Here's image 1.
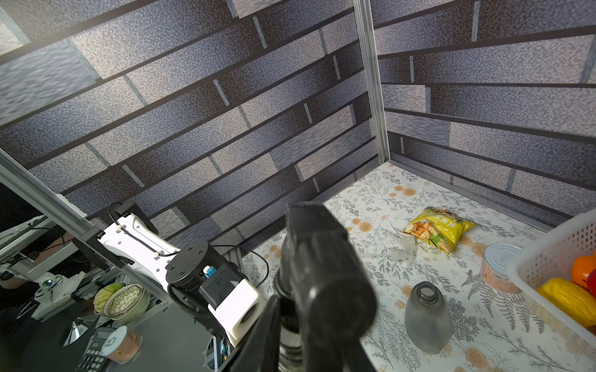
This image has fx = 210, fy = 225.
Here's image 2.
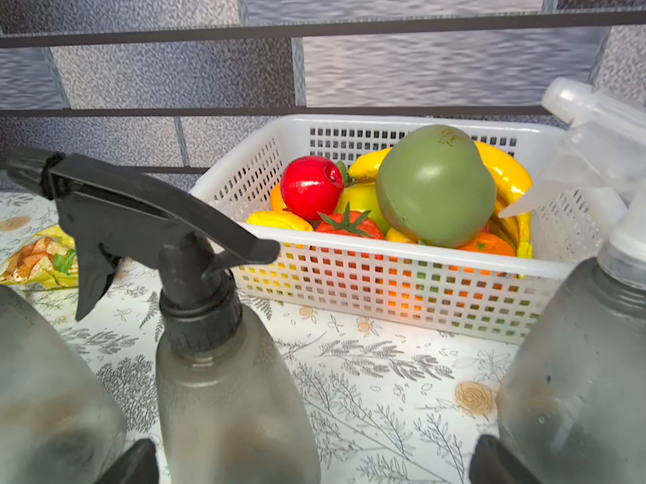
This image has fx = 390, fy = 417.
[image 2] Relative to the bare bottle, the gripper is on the right.
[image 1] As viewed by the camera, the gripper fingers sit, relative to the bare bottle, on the left.
